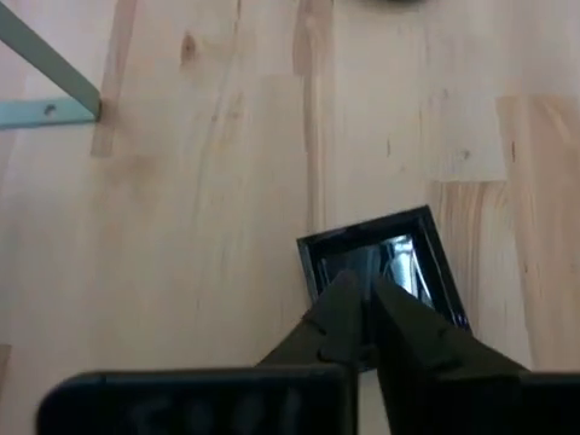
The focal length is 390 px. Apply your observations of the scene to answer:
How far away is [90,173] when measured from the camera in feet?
0.714

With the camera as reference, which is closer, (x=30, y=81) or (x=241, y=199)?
(x=241, y=199)

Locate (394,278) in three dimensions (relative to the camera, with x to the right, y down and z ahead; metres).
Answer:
(0.047, 0.028, 0.173)

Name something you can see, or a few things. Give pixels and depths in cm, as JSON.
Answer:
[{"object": "square plate", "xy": [392, 247], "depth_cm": 17.6}]

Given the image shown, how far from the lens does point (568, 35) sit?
7.98 inches

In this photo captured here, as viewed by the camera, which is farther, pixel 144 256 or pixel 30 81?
pixel 30 81

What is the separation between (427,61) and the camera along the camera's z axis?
0.210 metres

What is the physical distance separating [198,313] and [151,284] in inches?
1.10

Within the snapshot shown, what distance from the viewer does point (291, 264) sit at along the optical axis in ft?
0.621

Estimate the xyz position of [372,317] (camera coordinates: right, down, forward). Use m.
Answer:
(0.020, 0.024, 0.093)

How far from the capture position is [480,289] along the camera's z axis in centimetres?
17.4

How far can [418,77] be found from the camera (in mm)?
208

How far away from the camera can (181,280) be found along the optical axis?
19.5 cm

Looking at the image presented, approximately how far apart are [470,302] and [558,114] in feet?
0.367

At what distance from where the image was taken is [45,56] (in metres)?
0.185

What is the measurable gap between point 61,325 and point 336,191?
147 mm

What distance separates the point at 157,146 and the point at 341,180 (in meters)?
0.100

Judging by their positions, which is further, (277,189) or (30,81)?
(30,81)
